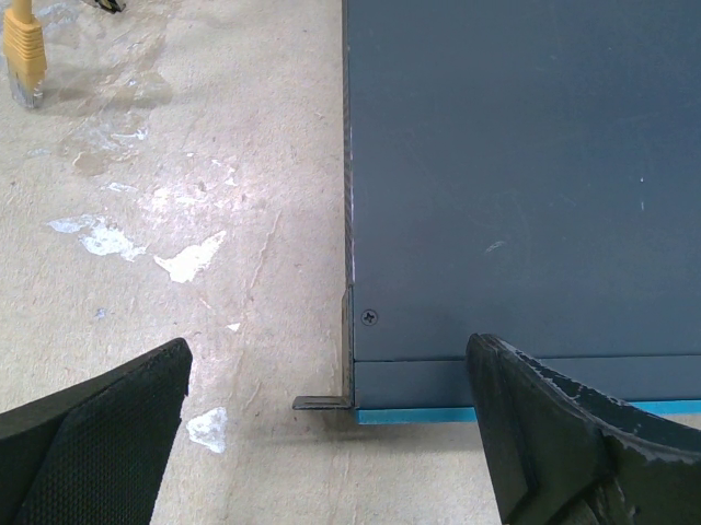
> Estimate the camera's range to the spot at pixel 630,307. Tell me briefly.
Looks like 0.166 m.
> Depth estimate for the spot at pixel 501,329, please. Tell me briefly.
0.160 m.
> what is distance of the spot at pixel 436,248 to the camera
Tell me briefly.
The depth is 0.166 m.
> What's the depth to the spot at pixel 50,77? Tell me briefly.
It's 0.217 m away.
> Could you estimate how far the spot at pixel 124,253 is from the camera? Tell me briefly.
The spot at pixel 124,253 sits about 0.201 m away.
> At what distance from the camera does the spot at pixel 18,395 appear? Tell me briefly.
0.186 m or so.
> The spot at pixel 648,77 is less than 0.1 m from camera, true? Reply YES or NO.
NO.
